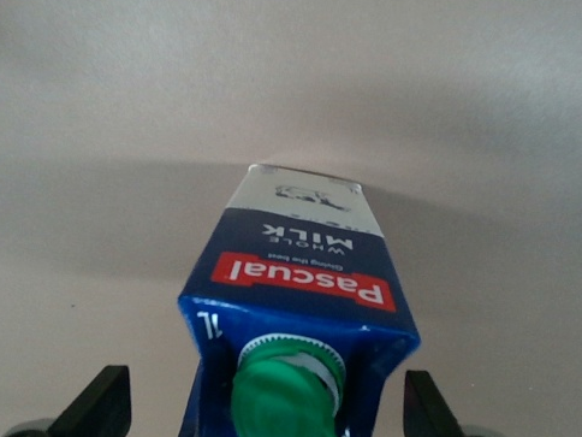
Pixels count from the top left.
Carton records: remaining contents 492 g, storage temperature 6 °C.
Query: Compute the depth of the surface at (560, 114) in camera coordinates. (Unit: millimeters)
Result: Roughly 293mm from the viewpoint.
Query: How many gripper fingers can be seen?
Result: Two gripper fingers can be seen.
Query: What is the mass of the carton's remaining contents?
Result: 492 g
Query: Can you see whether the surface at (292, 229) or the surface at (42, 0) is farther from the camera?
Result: The surface at (42, 0).
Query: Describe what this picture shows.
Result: A blue and white Pascual whole milk carton with a green cap is between two dark gripper fingers against a plain, light surface.
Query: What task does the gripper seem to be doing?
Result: It seems to be reaching around an object to grasp it.
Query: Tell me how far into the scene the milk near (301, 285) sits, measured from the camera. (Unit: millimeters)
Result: That's 141mm.
